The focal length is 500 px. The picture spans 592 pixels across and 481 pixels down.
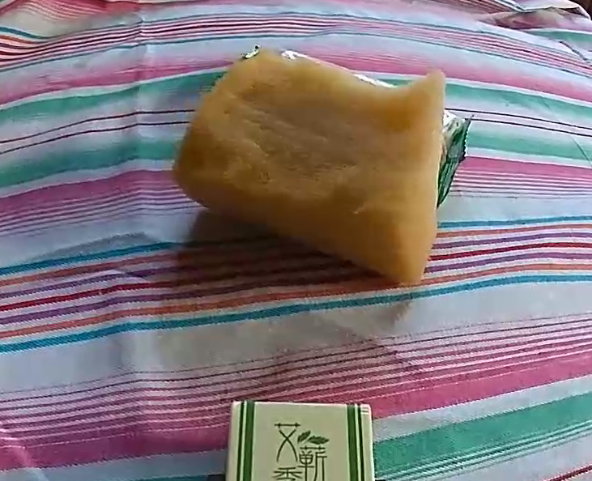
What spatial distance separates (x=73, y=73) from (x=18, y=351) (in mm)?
158

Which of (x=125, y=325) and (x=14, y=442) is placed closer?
(x=14, y=442)

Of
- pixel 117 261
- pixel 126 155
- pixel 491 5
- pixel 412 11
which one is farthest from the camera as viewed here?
pixel 491 5

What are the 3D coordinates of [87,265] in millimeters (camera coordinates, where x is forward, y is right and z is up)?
(153, -67, -6)

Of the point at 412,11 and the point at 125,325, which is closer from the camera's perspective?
the point at 125,325

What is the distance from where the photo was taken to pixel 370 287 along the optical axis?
0.520 feet

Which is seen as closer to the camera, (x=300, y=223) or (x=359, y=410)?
(x=359, y=410)

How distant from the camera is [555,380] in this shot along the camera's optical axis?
5.63 inches

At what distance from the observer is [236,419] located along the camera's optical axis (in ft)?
0.330

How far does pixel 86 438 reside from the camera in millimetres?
115

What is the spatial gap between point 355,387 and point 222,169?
0.071m

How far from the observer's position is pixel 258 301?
0.150 meters

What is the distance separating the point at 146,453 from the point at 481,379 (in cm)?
10.0

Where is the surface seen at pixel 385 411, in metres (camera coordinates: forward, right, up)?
(0.130, 0.025, -0.047)

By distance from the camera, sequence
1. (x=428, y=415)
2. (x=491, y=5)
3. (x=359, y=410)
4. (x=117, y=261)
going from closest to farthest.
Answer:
(x=359, y=410), (x=428, y=415), (x=117, y=261), (x=491, y=5)

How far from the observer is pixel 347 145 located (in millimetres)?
132

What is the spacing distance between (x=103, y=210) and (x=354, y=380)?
10.5cm

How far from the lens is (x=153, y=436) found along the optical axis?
0.118 m

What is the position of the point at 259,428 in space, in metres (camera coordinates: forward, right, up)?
(0.099, -0.008, -0.039)

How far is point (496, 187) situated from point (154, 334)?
0.496ft

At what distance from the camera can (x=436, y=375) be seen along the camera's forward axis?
0.140 m

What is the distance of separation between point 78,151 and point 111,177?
2.4cm

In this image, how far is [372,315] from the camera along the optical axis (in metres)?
0.152
